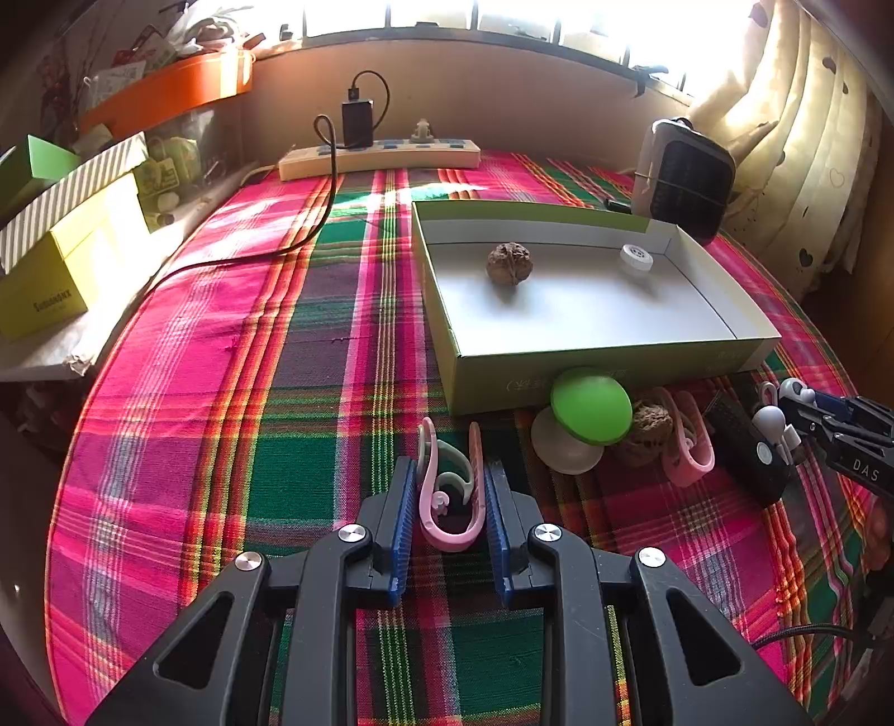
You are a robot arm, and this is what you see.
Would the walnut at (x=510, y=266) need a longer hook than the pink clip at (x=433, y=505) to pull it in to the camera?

yes

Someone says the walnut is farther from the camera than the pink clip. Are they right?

yes

